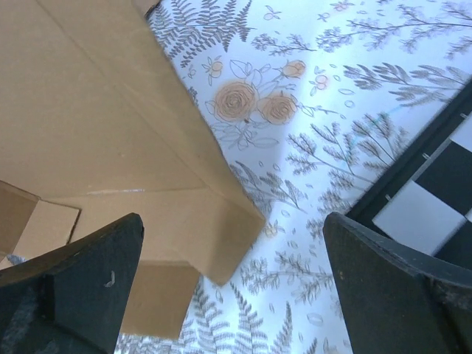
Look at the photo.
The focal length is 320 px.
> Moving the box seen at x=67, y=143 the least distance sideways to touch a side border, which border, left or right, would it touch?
Left
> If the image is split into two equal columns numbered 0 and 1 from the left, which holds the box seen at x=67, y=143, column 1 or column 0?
Column 0
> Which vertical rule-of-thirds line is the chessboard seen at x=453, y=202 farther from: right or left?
Left
